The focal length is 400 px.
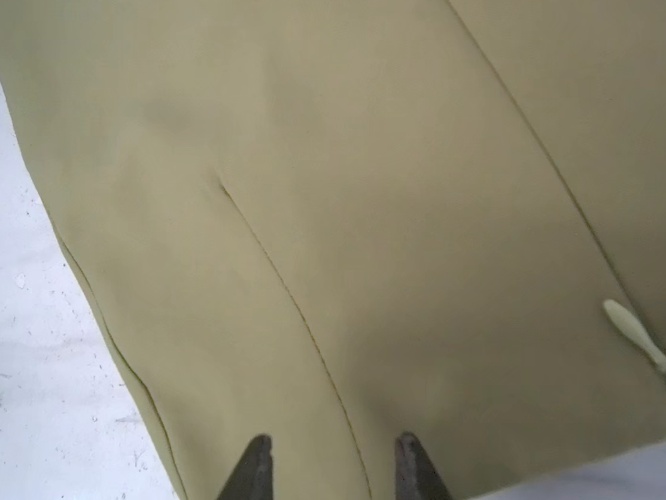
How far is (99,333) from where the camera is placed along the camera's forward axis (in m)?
0.202

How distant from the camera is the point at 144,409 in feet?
0.600

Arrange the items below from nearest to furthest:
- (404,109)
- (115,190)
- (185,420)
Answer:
1. (404,109)
2. (185,420)
3. (115,190)

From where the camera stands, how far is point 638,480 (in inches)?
3.82

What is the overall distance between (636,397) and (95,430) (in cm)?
22.0

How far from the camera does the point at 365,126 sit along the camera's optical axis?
131 mm

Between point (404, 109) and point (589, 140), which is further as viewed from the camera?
point (404, 109)

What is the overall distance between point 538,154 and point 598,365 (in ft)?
0.170

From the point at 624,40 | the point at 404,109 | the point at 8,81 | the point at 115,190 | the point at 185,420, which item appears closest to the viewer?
the point at 624,40

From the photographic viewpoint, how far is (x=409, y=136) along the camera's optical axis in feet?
0.406

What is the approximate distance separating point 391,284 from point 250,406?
71mm

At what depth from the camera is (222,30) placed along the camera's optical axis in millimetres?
162

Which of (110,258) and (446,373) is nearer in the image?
(446,373)

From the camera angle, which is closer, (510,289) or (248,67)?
(510,289)

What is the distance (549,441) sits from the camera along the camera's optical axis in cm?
10.6

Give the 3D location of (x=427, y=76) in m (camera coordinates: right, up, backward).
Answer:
(0.029, 0.050, -0.121)

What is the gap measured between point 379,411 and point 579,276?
68mm

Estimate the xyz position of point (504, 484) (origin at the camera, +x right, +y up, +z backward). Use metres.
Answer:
(0.046, -0.058, -0.111)

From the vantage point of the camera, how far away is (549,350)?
10.6cm

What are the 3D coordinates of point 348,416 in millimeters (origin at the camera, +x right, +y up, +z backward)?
(5, -50, -135)

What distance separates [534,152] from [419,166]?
0.103 feet

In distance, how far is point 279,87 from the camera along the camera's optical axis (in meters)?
0.147

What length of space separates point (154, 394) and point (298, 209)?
10.5 centimetres
